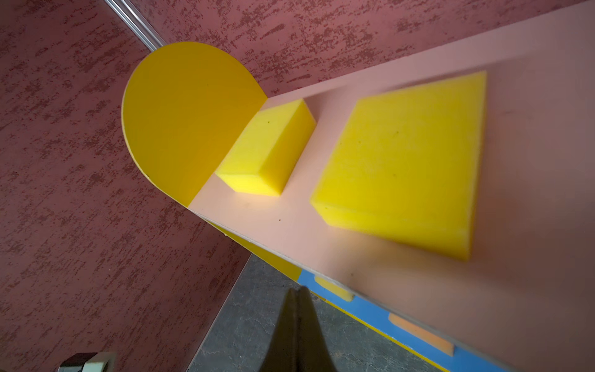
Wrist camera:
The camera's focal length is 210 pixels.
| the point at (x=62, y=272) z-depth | 0.463m |
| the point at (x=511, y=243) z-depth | 0.083m |
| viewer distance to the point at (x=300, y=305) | 0.080m |
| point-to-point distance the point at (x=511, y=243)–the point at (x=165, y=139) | 0.296m |
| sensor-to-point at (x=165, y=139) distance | 0.245m |
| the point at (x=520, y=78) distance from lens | 0.121m |
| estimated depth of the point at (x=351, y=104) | 0.201m |
